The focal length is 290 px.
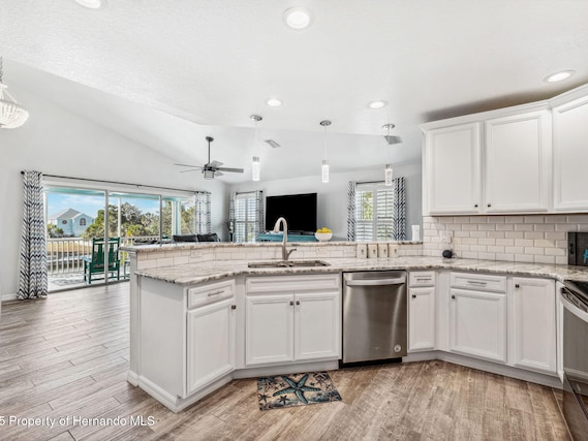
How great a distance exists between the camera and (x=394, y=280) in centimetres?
249

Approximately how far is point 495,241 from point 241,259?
2558 mm

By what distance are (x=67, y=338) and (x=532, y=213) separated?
4.85m

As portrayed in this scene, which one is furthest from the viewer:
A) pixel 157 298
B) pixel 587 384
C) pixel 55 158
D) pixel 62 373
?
pixel 55 158

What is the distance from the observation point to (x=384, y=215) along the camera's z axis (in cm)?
646

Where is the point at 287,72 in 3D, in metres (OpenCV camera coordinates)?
(-0.04, -1.13, 2.19)

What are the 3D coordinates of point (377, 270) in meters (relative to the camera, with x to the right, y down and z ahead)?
(0.73, 0.43, 2.49)

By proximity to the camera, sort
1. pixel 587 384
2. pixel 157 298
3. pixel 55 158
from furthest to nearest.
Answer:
pixel 55 158, pixel 157 298, pixel 587 384

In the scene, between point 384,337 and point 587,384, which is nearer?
point 587,384

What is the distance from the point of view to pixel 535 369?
2.17 m

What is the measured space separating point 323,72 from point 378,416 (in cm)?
245

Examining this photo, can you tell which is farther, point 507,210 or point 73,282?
point 73,282

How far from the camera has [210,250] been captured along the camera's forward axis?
282cm

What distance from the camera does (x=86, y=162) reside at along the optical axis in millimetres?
5858

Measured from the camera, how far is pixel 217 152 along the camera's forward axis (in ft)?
21.8

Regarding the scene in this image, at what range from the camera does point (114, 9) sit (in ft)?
5.17

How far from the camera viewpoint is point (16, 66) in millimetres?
4401

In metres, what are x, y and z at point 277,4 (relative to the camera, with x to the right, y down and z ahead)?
(-0.09, -1.14, 1.52)

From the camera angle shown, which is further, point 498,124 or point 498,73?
point 498,124

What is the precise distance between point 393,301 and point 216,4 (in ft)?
8.02

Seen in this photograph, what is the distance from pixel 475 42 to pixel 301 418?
2.63 metres

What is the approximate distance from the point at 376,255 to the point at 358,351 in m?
1.03

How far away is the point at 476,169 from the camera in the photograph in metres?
2.68
